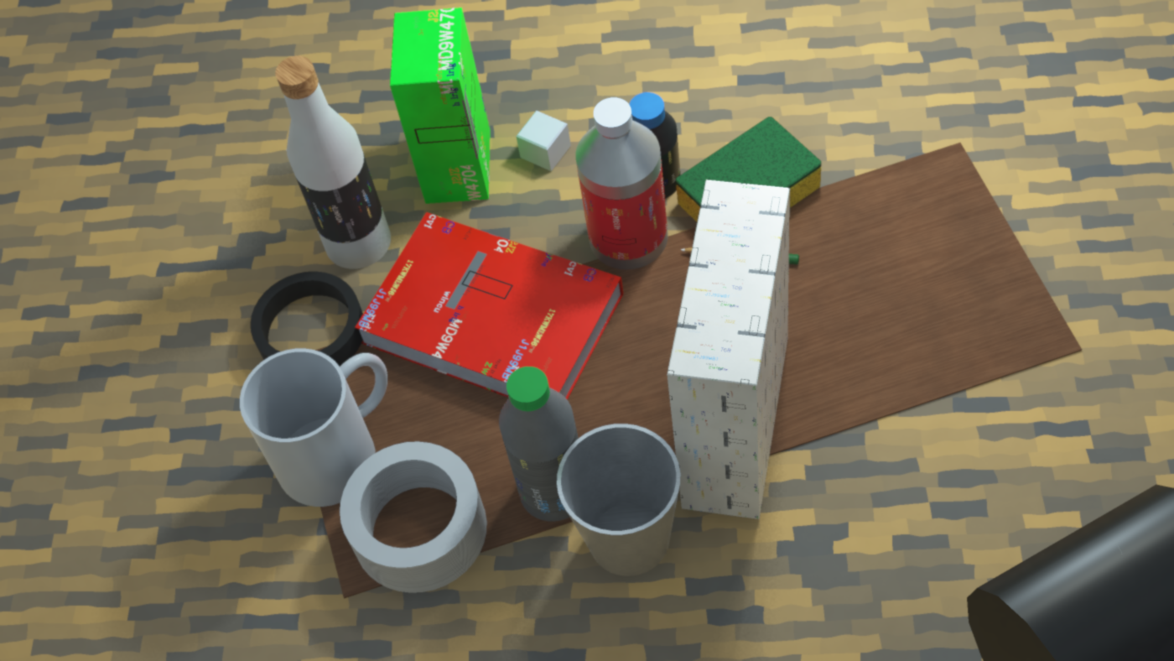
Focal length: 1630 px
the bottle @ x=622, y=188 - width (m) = 0.07
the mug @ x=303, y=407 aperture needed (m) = 0.10
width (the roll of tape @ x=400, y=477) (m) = 0.11
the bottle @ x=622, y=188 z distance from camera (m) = 1.32
